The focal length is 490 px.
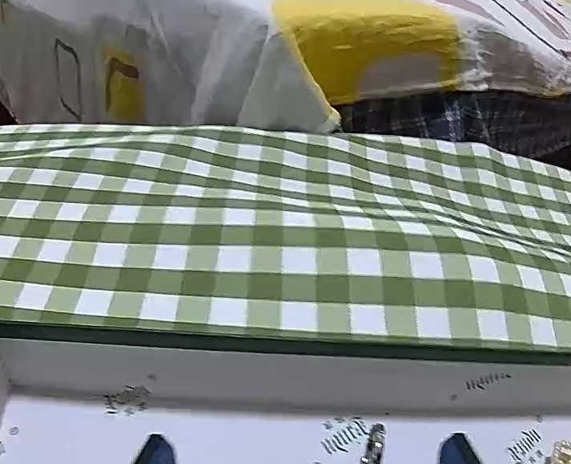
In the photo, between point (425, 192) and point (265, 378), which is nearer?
point (265, 378)

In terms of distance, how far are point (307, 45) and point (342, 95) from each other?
58 mm

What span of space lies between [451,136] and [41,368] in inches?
17.60

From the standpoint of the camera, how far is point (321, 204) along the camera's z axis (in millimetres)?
268

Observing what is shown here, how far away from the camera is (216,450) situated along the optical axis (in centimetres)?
14.8

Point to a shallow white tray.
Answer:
(227, 368)

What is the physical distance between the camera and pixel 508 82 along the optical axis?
1.833ft

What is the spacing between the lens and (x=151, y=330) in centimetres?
14.6

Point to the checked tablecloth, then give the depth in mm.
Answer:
(308,235), 229 mm

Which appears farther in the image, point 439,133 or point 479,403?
point 439,133

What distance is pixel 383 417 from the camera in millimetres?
164

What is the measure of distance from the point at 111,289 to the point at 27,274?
4.3cm

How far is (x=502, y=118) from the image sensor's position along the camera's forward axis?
1.987 feet

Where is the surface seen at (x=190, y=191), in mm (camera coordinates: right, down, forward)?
(-51, -23, 263)

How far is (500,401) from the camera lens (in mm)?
167

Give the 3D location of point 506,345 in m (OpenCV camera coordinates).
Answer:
(0.097, 0.047, 0.198)

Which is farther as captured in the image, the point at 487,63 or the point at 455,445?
the point at 487,63

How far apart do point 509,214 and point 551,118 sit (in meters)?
0.543

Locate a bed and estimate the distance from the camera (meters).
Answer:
(275, 11), 0.338 meters

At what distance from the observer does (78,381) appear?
0.500ft
